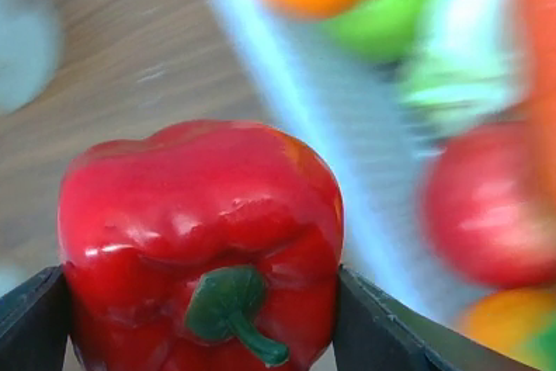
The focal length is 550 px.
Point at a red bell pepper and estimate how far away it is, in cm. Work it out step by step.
Location: (202, 246)
Endpoints: (67, 274), (341, 260)
Size in the image = √((341 - 67)² + (274 - 260)²) = 274 px
True size ≈ 6.5 cm
Depth = focal length × true size / size in the image = 550 × 6.5 / 274 = 13.0 cm
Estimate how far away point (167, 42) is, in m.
0.421
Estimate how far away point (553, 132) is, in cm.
19.6
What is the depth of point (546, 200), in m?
0.220
